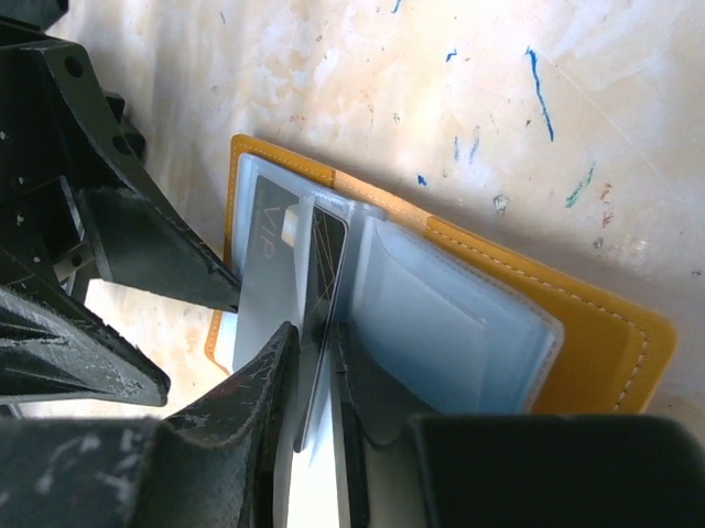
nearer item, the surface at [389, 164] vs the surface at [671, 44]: the surface at [671, 44]
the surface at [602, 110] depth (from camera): 4.4 in
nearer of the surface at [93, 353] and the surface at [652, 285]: the surface at [652, 285]
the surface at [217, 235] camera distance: 8.6 in
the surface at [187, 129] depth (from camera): 9.1 in
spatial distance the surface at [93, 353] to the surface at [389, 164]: 4.3 in
